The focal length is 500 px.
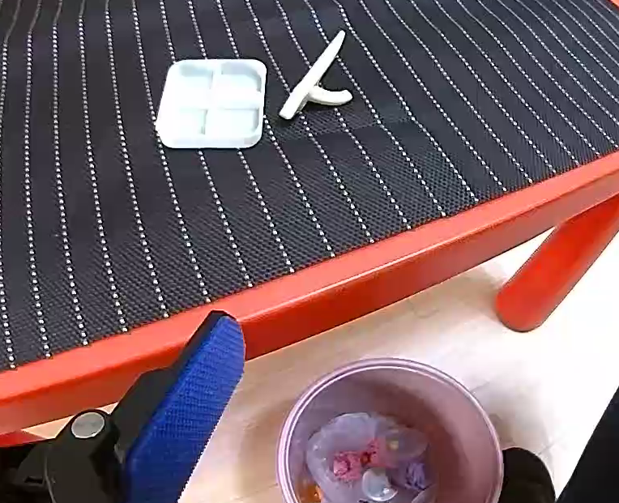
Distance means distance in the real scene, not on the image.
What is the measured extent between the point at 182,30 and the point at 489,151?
0.213 meters

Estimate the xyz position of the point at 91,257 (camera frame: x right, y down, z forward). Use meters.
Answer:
(-0.104, 0.006, 0.222)

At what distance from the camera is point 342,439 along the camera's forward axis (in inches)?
23.47

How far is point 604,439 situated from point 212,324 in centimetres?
36.4

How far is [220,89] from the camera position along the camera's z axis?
0.262 metres

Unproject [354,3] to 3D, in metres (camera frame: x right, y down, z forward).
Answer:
(0.026, -0.178, 0.330)

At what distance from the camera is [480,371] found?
688 mm

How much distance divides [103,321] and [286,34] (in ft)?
0.696

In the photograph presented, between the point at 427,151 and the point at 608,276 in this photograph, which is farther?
the point at 608,276

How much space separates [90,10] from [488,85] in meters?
0.290

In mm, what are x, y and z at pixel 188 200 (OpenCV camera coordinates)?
(-60, -23, 239)

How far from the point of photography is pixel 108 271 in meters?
0.219

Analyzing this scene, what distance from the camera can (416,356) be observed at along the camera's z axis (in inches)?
27.53

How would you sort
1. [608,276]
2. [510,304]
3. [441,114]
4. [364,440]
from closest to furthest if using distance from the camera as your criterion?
[441,114]
[364,440]
[510,304]
[608,276]

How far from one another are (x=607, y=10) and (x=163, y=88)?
0.393m

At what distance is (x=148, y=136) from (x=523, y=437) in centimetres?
63.4

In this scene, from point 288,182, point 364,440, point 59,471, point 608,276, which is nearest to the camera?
point 59,471

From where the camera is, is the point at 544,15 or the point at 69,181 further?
the point at 544,15

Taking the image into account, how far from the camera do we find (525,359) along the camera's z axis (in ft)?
2.283

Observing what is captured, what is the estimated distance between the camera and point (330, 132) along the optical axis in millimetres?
267

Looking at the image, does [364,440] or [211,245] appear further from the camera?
[364,440]

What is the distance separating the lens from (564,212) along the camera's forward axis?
0.272 meters

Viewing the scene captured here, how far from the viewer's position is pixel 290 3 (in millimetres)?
319
